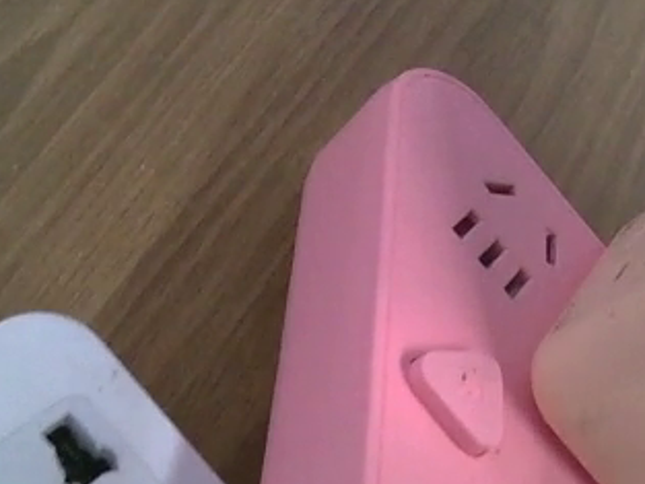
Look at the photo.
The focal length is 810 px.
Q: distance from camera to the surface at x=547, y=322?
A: 12.5cm
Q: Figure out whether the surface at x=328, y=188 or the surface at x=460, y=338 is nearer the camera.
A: The surface at x=460, y=338
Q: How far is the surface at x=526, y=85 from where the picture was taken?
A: 18.9cm
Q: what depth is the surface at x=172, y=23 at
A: 17.1cm
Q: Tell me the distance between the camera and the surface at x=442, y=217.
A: 12.4cm
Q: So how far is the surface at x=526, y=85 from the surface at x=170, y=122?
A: 8.2cm
